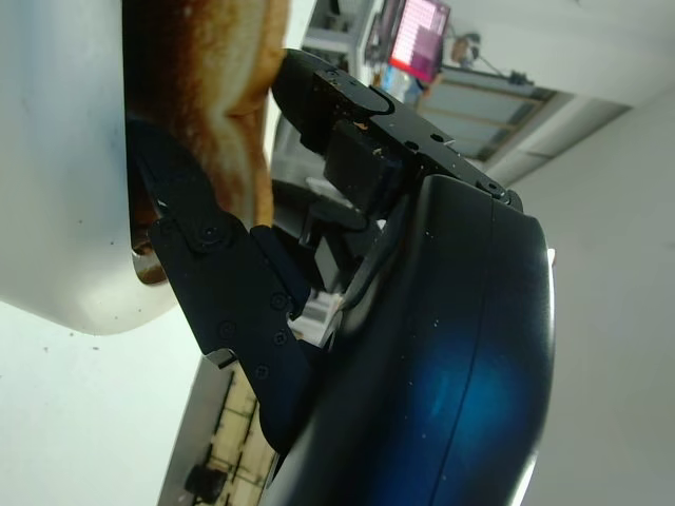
Q1. depth of the spot at x=536, y=44
Write numbers in words.
A1. one hundred twenty-three inches

Q2. Quick one: depth of the spot at x=266, y=361? Write numbers in words.
A2. three inches

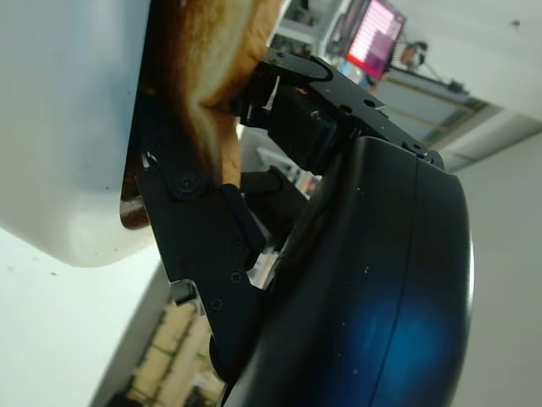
Q3. depth of the spot at x=148, y=369
Write numbers in words.
A3. one hundred one inches

Q4. Quick one: depth of the spot at x=518, y=351? Write numbers in words.
A4. ninety-three inches

